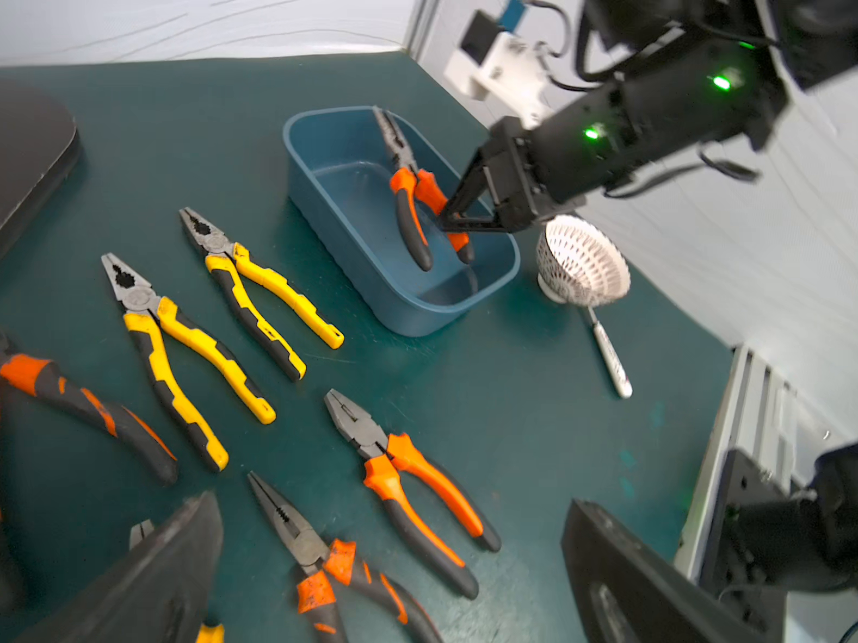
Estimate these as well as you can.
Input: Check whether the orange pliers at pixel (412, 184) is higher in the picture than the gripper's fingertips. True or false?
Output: true
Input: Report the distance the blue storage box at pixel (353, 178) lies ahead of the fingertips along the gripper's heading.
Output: ~39.0cm
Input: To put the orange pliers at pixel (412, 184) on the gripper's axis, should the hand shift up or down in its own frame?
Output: up
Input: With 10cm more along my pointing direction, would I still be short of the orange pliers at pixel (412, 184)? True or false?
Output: true
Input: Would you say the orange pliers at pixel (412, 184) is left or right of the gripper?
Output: right
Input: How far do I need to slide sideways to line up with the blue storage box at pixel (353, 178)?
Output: left: 4.6cm
